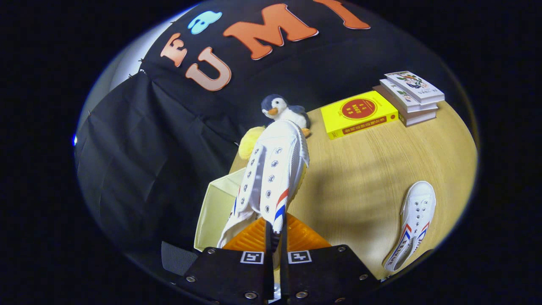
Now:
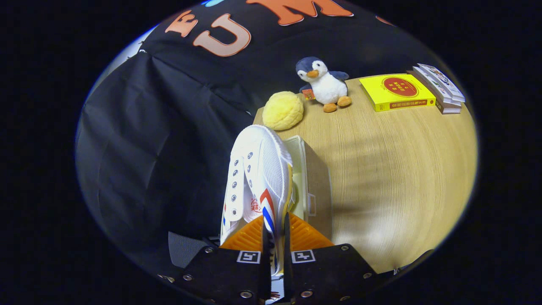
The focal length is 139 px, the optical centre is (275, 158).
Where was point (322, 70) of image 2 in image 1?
[280, 107]
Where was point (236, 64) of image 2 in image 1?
[223, 98]
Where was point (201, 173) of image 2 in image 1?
[194, 195]
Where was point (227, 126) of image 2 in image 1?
[217, 155]
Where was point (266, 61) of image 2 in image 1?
[247, 97]
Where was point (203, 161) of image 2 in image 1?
[196, 184]
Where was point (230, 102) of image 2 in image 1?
[220, 133]
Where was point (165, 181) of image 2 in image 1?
[162, 198]
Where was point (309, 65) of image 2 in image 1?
[269, 103]
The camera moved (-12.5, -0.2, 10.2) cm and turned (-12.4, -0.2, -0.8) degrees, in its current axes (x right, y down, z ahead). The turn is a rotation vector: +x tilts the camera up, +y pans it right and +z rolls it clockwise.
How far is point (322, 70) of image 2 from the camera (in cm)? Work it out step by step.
Same point in image 1: (280, 107)
Lens distortion: too large to triangulate
Estimated depth ≈ 34.9 cm
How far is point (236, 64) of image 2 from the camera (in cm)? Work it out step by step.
Same point in image 1: (223, 98)
Lens distortion: too large to triangulate
Estimated depth ≈ 64.9 cm
